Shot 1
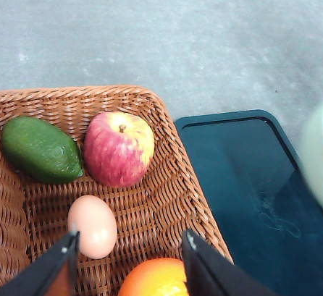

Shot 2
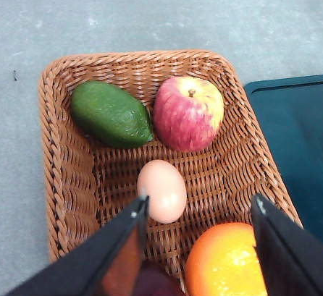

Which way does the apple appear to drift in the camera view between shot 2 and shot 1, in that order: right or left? left
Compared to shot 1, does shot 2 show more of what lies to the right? no
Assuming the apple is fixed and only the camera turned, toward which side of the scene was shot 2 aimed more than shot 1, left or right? left
